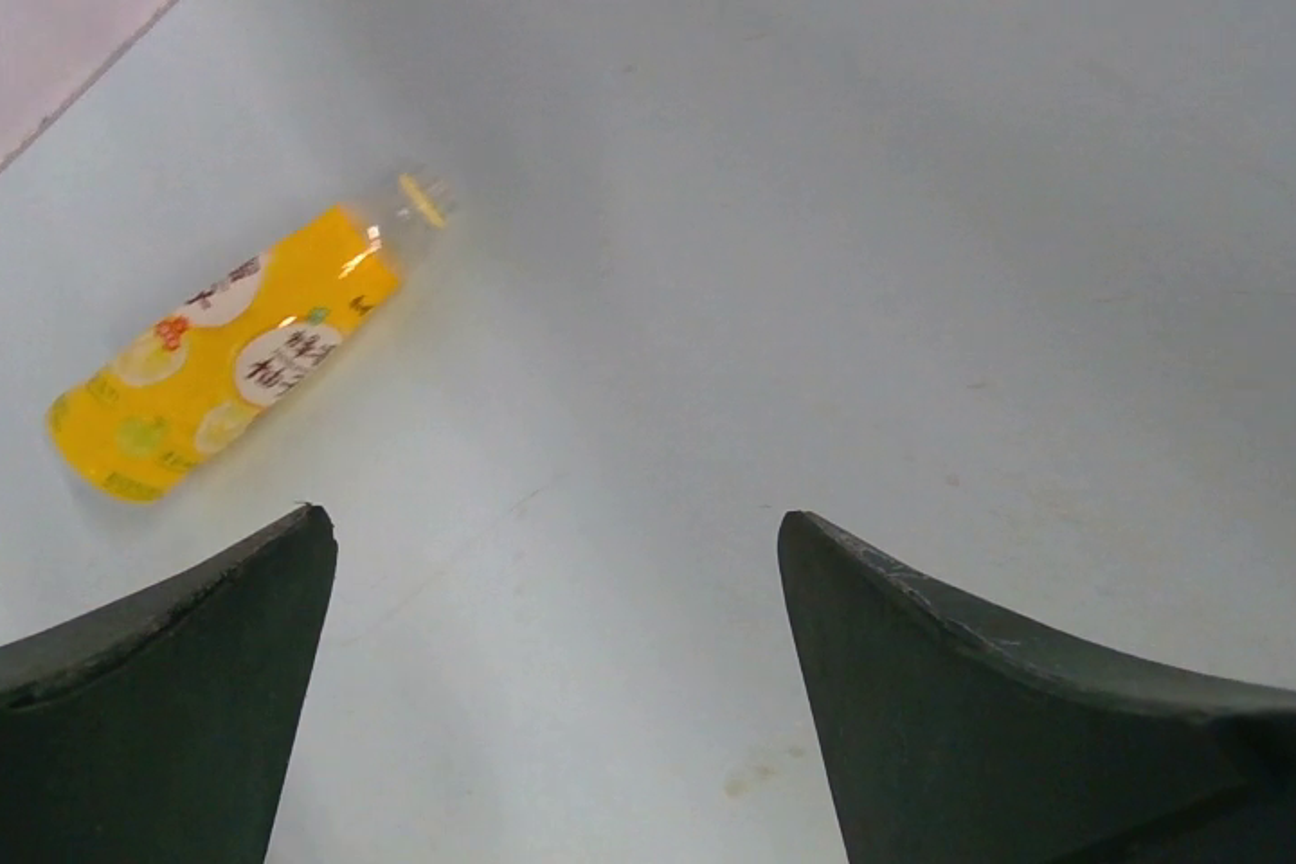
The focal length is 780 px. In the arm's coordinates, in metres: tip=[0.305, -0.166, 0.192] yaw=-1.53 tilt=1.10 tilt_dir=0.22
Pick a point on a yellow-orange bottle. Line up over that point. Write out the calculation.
Yellow-orange bottle: pixel (144, 422)
Going straight down, the gripper lands at: (704, 553)
Offset right in the picture ~ -0.237 m
Offset up in the picture ~ 0.059 m
Picture right, in the arm's axes = (cos(yaw), sin(yaw)) = (cos(-1.53), sin(-1.53)) = (0.041, -0.999)
Picture up, in the arm's axes = (-sin(yaw), cos(yaw)) = (0.999, 0.041)
Move = offset right * picture right + offset up * picture up = -0.237 * (0.041, -0.999) + 0.059 * (0.999, 0.041) = (0.049, 0.239) m
Target = tip + move = (0.305, -0.166) + (0.049, 0.239) = (0.354, 0.073) m
Distance to move = sqrt(0.049**2 + 0.239**2) = 0.244 m
Lined up to begin with (within 0.02 m)? 0.244 >= 0.02, so no
